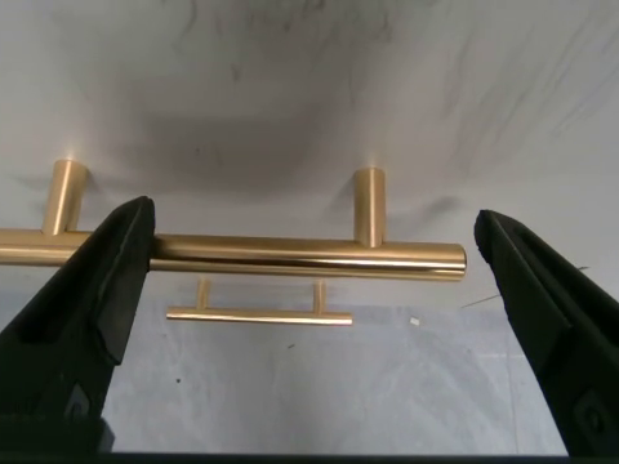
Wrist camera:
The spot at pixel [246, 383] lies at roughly fifty-one centimetres from the camera.
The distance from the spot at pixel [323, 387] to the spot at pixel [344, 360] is four centimetres.
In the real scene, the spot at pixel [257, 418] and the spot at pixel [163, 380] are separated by twelve centimetres, point to point.
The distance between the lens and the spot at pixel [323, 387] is fifty centimetres.
